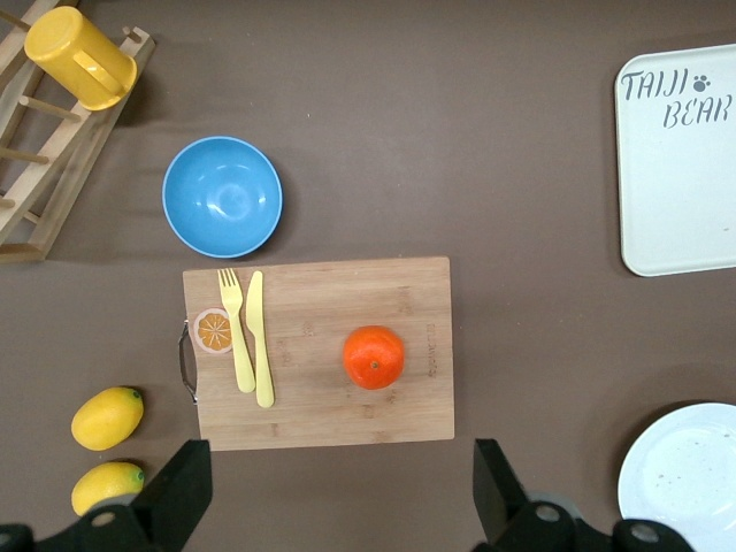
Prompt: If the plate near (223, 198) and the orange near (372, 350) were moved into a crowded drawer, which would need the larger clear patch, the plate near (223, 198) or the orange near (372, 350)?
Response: The plate.

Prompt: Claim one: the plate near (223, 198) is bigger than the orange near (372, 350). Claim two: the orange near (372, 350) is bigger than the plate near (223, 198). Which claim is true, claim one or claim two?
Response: Claim one.

